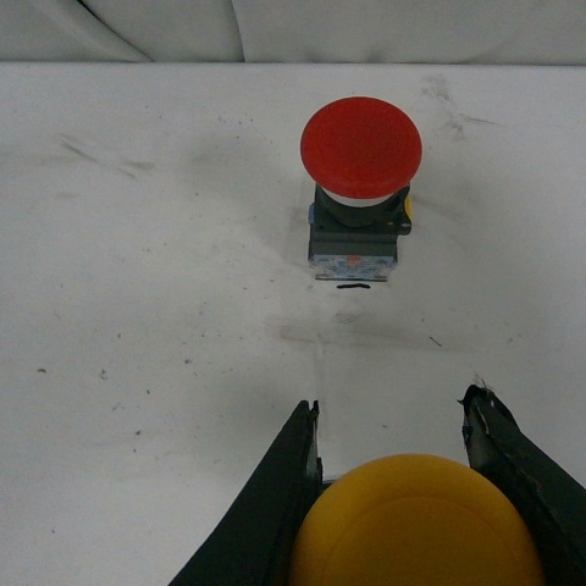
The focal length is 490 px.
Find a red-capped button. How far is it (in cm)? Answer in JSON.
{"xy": [359, 141], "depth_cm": 15.5}
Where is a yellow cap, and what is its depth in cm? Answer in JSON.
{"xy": [413, 519], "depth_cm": 6.6}
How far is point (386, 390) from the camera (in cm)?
20.0
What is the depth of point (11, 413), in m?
0.20
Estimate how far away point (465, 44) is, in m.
0.25
